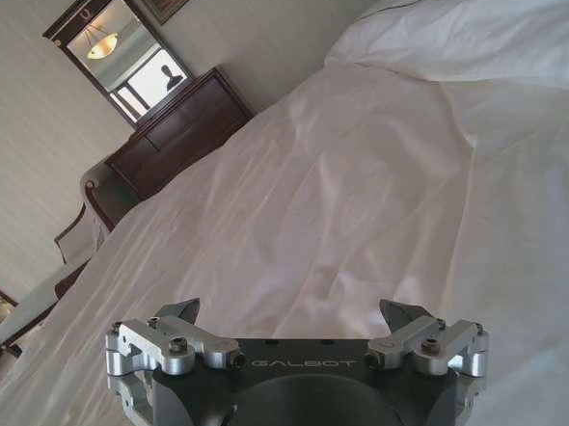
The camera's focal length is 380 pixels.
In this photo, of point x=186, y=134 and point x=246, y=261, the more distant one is point x=186, y=134.
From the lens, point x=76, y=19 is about 2.9 m away.
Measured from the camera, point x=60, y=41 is 3.0 m away.
